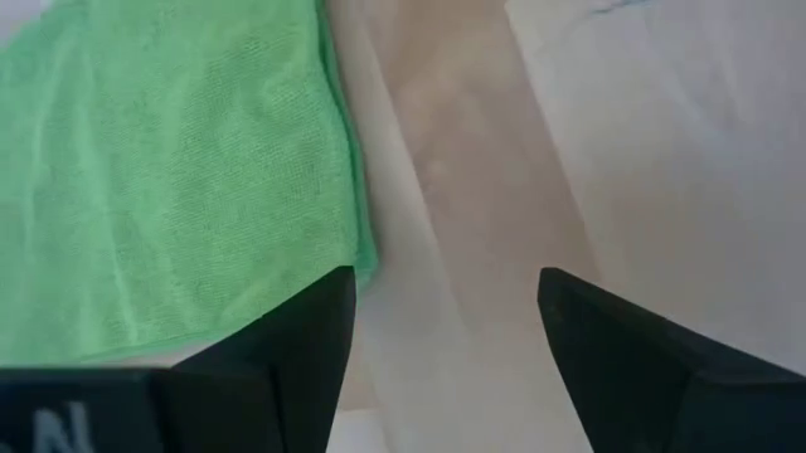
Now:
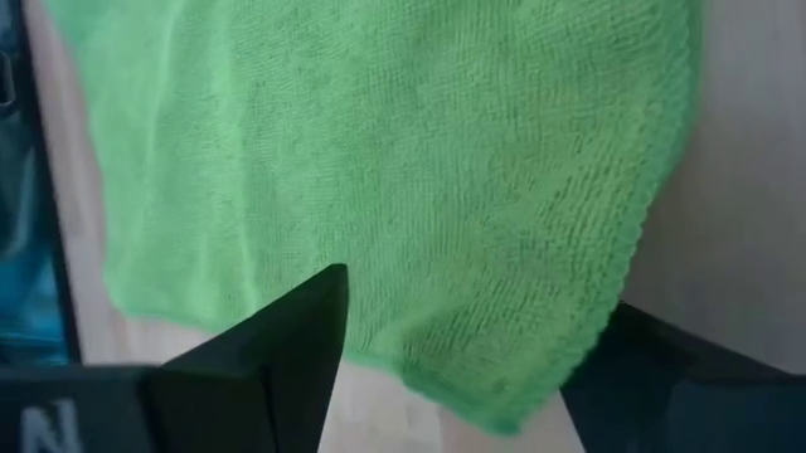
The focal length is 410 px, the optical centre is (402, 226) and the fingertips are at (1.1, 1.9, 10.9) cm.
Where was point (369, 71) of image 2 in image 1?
[186, 135]
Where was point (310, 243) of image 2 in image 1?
[169, 263]
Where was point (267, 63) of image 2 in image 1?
[120, 140]
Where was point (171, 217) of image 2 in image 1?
[55, 270]
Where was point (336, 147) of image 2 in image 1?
[175, 190]
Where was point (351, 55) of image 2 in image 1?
[175, 126]
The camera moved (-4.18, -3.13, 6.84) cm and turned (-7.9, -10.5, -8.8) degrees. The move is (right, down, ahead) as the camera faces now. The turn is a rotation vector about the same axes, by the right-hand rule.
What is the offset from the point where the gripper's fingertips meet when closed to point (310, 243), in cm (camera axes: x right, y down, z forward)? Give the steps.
In image 1: (169, 263)
Lens distortion: small
Without the rotation = (169, 263) rotated by (7.9, 10.5, 8.8) degrees = (261, 178)
Disparity in y = 178 - 243 = -65 px
Pixels from centre = 178 - 226 = -48 px
Depth = (focal length * move down - pixels from centre * move ahead) / disparity = (410 * (-3.13) - (-48) * 6.84) / (-65) = (-1283.3 - (-328.32)) / (-65) = -954.98 / (-65) = 14.7 cm
Right of the camera = (x - centre x) * depth / focal length = (310 - 402) * 14.7 / 410 = -3.3 cm
Down from the camera = (y - centre y) * depth / focal length = (243 - 226) * 14.7 / 410 = 0.6 cm
Offset = (right, down, depth) - fingertips = (-3.3, 0.6, 14.7) - (1.1, 1.9, 10.9) = (-4.4, -1.3, 3.8) cm
Between the fingers? no
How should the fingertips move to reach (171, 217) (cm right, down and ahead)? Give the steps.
In image 1: (55, 270)
Lens distortion: small
Without the rotation = (55, 270) rotated by (7.9, 10.5, 8.8) degrees = (169, 170)
Disparity in y = 170 - 217 = -47 px
Pixels from centre = 170 - 226 = -56 px
Depth = (focal length * move down - pixels from centre * move ahead) / disparity = (410 * (-3.13) - (-56) * 6.84) / (-47) = (-1283.3 - (-383.04)) / (-47) = -900.26 / (-47) = 19.2 cm
Right of the camera = (x - centre x) * depth / focal length = (171 - 402) * 19.2 / 410 = -10.8 cm
Down from the camera = (y - centre y) * depth / focal length = (217 - 226) * 19.2 / 410 = -0.4 cm
Offset = (right, down, depth) - fingertips = (-10.8, -0.4, 19.2) - (1.1, 1.9, 10.9) = (-11.9, -2.3, 8.3) cm
Between the fingers? no
